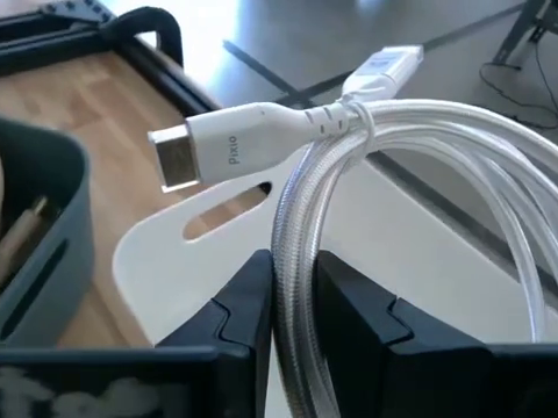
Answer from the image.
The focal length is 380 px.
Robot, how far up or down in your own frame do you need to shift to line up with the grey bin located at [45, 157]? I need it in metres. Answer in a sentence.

I'd say 0.011 m up.

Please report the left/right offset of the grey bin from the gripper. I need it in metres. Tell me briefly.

0.125 m to the left, roughly.

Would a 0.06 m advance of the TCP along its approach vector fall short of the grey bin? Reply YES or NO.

YES.

